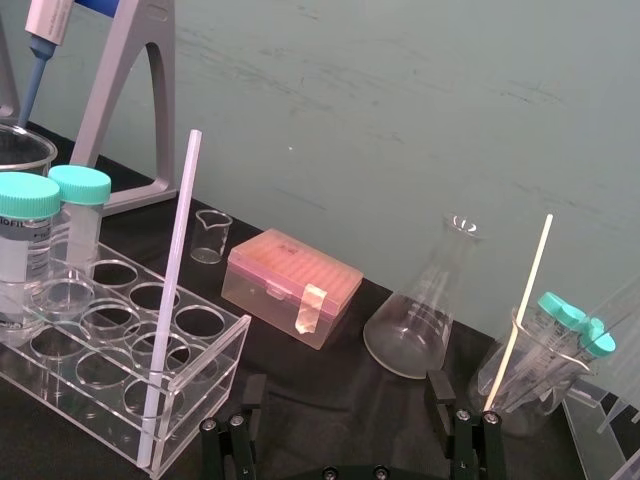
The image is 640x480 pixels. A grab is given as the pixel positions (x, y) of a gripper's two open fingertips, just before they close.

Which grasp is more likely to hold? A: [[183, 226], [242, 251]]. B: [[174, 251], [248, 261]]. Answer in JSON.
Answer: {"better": "A", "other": "slips"}

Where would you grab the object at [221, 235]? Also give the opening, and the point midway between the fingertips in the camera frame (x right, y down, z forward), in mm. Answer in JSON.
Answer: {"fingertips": [[181, 235], [235, 247]], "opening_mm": 59, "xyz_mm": [-128, -5, 437]}

